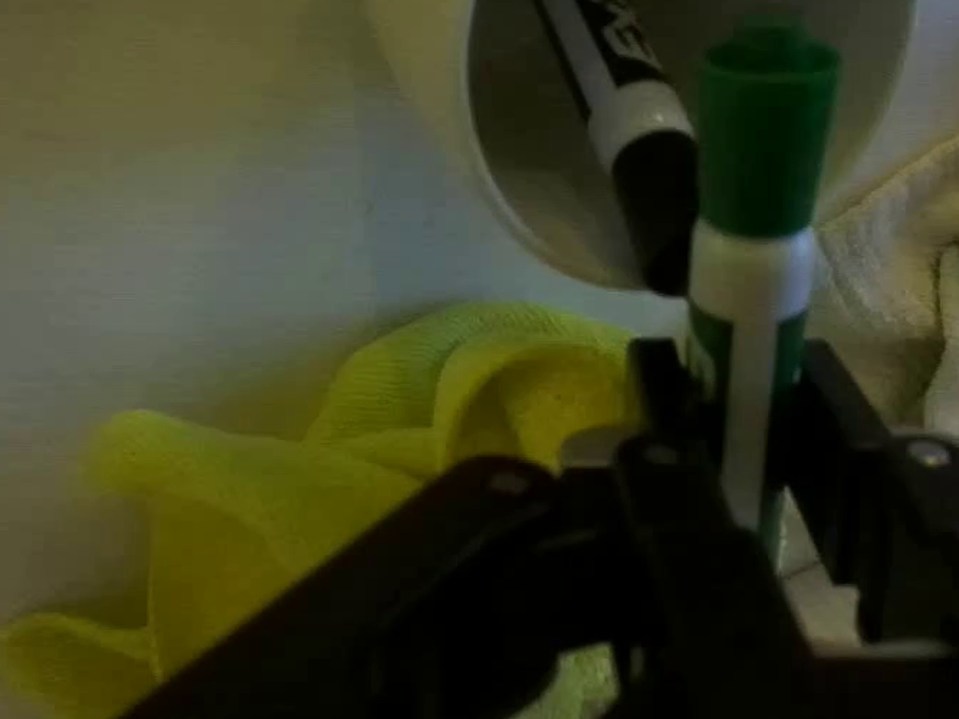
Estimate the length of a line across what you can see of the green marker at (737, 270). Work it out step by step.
Physical size ~ 1.6 cm
Endpoints: (691, 265), (812, 280)
Size in the image = sqrt((812 - 691)**2 + (280 - 265)**2) = 122 px
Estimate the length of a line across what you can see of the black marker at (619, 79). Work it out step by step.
Physical size ~ 1.5 cm
Endpoints: (576, 97), (659, 64)
Size in the image = sqrt((659 - 576)**2 + (97 - 64)**2) = 89 px
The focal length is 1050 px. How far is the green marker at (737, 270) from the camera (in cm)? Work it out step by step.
Depth = focal length * physical size / size in the image = 1050 * 1.6 / 122 = 13.8 cm
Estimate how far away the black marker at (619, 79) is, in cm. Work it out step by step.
Depth = focal length * physical size / size in the image = 1050 * 1.5 / 89 = 17.7 cm
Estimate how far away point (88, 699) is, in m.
0.277
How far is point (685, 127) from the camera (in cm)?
17.3
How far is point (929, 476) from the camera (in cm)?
12.2
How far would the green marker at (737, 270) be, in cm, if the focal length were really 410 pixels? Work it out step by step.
Depth = focal length * physical size / size in the image = 410 * 1.6 / 122 = 5.4 cm
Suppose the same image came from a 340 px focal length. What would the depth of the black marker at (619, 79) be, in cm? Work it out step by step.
Depth = focal length * physical size / size in the image = 340 * 1.5 / 89 = 5.7 cm
